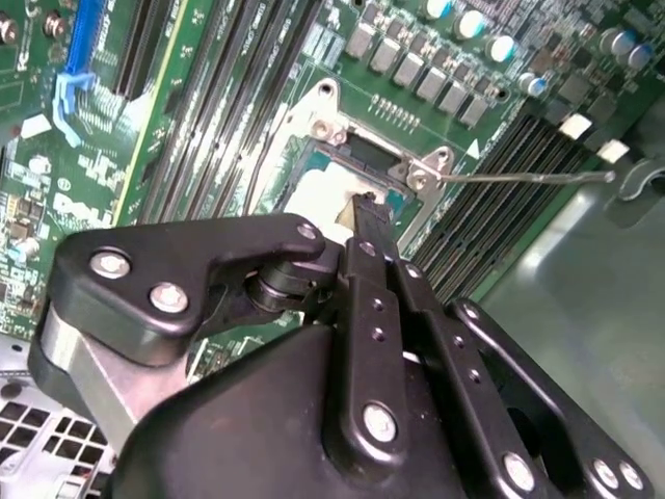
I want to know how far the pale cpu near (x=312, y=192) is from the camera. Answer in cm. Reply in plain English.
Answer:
The pale cpu near (x=312, y=192) sits about 17.2 cm away.
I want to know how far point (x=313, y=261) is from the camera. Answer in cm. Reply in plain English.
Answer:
Point (x=313, y=261) sits about 11.4 cm away.
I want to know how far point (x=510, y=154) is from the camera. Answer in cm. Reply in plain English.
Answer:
Point (x=510, y=154) sits about 17.1 cm away.
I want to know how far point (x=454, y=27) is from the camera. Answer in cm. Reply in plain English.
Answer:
Point (x=454, y=27) sits about 14.6 cm away.
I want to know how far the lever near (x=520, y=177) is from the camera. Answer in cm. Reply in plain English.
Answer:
The lever near (x=520, y=177) sits about 13.4 cm away.
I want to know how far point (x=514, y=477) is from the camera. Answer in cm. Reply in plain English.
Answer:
Point (x=514, y=477) sits about 6.4 cm away.
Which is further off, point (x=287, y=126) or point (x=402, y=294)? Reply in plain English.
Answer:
Point (x=287, y=126), I'd say.
